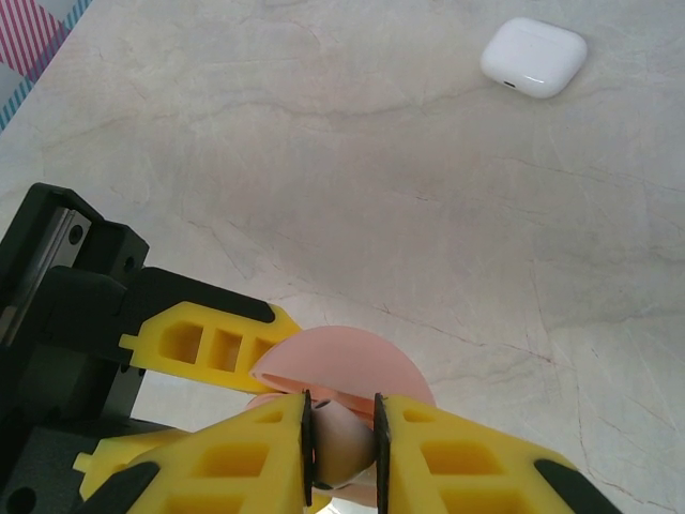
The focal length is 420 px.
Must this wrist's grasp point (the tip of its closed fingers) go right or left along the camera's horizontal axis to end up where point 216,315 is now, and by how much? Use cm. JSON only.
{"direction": "left", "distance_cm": 3.4}

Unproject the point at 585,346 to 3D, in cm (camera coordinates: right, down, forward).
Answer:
(13.6, 4.8, 22.8)

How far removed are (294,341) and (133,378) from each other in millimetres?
78

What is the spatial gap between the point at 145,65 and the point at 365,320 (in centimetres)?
36.8

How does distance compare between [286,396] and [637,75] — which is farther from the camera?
[637,75]

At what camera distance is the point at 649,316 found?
222mm

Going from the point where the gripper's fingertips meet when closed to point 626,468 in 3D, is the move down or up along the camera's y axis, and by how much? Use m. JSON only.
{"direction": "down", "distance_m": 0.069}

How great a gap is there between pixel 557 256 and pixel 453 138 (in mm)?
105

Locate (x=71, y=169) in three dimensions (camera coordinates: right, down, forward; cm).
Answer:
(-27.9, -9.3, 43.7)

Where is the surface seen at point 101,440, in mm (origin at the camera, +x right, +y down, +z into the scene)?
(-55, 42, 97)

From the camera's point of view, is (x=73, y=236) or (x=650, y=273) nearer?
(x=73, y=236)

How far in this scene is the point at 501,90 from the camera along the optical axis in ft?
0.944

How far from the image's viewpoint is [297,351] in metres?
0.104

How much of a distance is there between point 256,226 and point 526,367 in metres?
0.213

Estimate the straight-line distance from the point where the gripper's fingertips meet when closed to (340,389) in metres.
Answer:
0.008

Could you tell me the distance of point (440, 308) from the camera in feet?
0.859

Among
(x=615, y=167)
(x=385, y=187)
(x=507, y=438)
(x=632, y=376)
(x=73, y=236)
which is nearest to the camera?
(x=507, y=438)

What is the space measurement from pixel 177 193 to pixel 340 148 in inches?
6.12

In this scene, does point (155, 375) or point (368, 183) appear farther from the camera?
point (155, 375)

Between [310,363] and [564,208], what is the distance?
0.214 meters

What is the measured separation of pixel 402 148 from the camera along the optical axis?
30.3 centimetres

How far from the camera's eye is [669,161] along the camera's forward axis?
0.782 feet

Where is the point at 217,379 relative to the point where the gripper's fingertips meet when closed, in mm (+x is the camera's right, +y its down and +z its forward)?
(-33, -3, 18)

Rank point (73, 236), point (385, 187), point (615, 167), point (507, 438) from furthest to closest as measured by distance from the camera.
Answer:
1. point (385, 187)
2. point (615, 167)
3. point (73, 236)
4. point (507, 438)

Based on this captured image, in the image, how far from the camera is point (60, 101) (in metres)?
0.480

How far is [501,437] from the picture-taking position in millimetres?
69

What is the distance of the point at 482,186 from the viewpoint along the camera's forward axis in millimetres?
274
